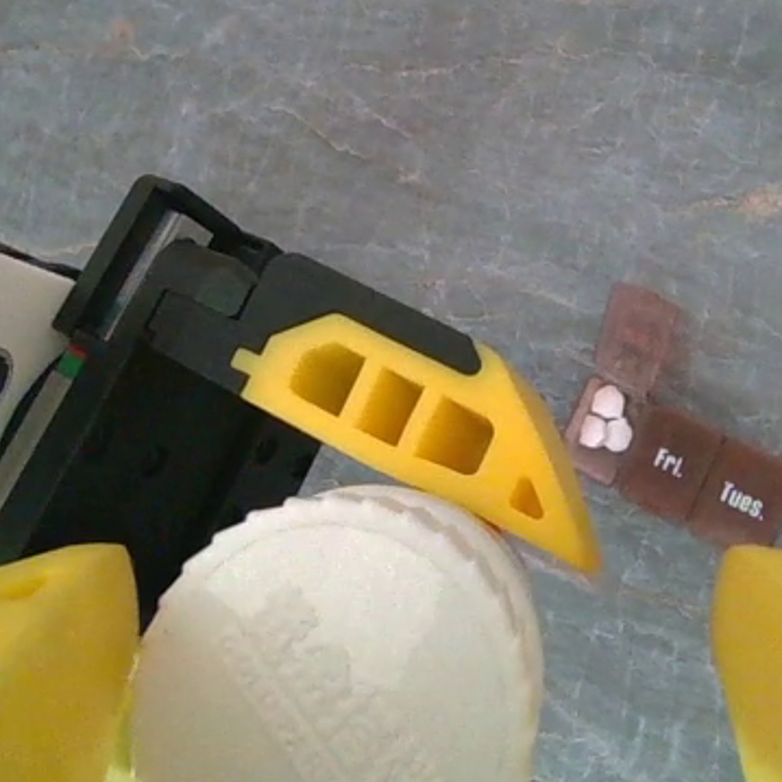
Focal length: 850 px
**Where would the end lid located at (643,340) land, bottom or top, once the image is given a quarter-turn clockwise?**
Bottom.

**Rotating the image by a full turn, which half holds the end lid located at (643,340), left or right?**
Right.

